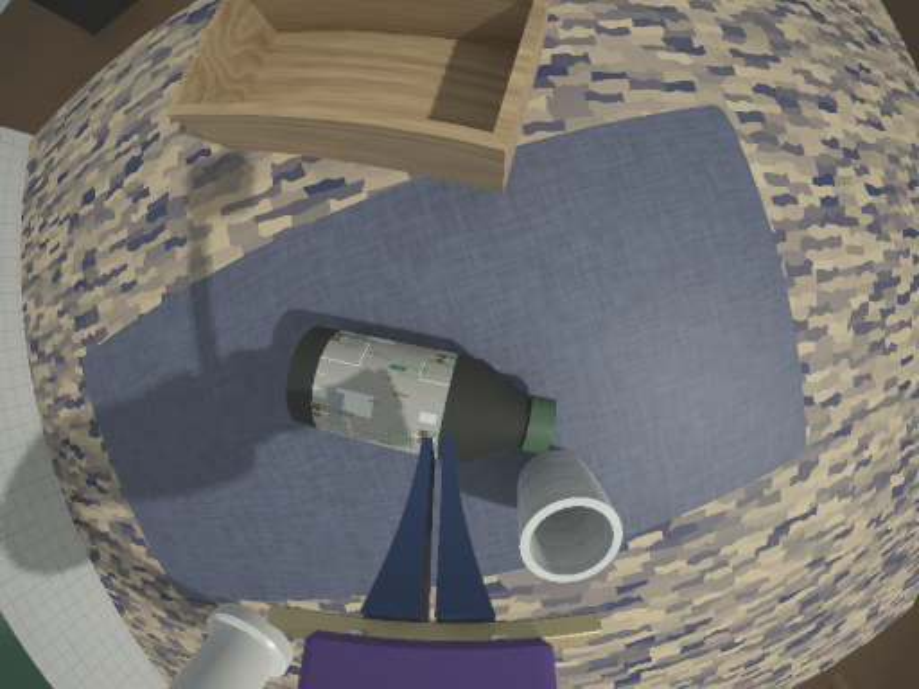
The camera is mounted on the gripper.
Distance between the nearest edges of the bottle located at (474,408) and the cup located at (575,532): 0.011 meters
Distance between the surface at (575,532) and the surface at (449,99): 0.269 meters
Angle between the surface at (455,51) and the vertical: 89 deg
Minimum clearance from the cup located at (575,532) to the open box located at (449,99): 0.155 meters
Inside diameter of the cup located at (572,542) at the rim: 0.042 meters
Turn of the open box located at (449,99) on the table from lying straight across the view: 16 deg
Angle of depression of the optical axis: 82 deg
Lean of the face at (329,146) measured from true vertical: 0 deg
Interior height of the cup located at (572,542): 0.066 meters
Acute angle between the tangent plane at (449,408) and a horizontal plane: 15 deg
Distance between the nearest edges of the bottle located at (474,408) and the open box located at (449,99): 0.095 meters
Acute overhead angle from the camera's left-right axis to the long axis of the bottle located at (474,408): 11 deg
